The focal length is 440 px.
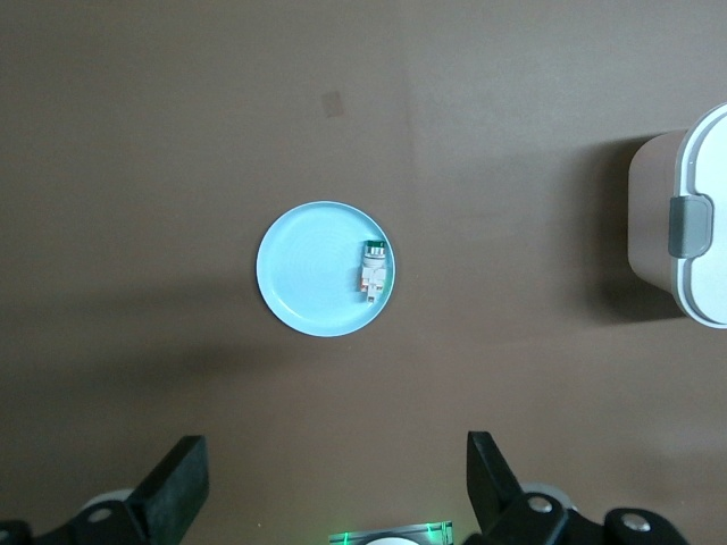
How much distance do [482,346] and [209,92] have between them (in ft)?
1.63

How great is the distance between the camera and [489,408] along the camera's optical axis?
0.65 m

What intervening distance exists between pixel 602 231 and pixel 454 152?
0.757 ft

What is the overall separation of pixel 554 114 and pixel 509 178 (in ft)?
0.32

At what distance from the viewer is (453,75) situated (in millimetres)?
552

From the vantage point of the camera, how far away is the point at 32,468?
2.135 feet

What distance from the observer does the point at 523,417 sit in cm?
65.1

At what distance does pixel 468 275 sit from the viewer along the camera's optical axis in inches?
23.84

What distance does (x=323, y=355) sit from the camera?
0.62 m

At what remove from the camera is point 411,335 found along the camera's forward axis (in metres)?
0.62

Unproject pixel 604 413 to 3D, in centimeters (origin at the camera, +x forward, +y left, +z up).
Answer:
(65.3, -35.5, -20.4)

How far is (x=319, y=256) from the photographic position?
593 mm

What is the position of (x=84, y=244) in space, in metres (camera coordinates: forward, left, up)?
(0.585, 0.379, 0.044)

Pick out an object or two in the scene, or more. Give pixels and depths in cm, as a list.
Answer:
- white-and-green component (375,270): 57.0 cm
- blue plate (308,285): 60.2 cm

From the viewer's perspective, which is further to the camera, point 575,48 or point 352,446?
point 352,446

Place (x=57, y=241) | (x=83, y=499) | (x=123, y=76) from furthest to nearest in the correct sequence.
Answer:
1. (x=83, y=499)
2. (x=57, y=241)
3. (x=123, y=76)

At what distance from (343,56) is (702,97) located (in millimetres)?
464

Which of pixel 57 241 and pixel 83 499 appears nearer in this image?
pixel 57 241
